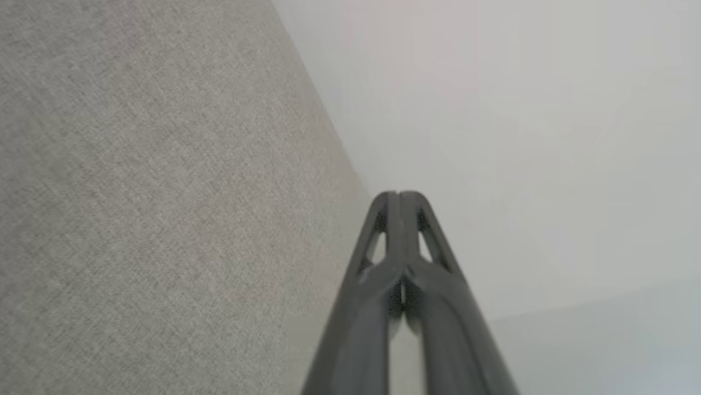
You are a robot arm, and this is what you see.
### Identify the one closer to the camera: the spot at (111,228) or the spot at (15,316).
the spot at (15,316)

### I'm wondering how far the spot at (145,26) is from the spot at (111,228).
about 0.11 metres

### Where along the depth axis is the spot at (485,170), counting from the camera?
about 0.68 metres

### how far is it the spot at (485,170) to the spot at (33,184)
about 0.60 metres

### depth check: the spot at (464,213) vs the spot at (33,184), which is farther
the spot at (464,213)

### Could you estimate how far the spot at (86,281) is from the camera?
about 0.19 metres

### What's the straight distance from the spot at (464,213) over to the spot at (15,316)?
about 0.65 metres

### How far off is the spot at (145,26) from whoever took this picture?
about 0.24 metres

